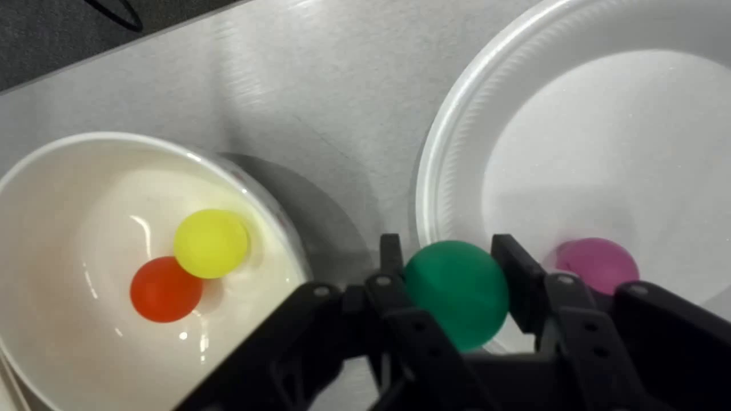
Query: Which is nearer in depth, the green ball seen at (x=456, y=293) or the white plate seen at (x=451, y=172)?
Result: The green ball.
Query: Please tell me the depth of the white bowl seen at (x=63, y=228) as seen from the camera. Give it in centimetres.
Result: 24.3 centimetres.
Query: will need to grip the yellow ball seen at (x=210, y=244), how wide is it
Give it in centimetres.
Result: 4.2 centimetres.
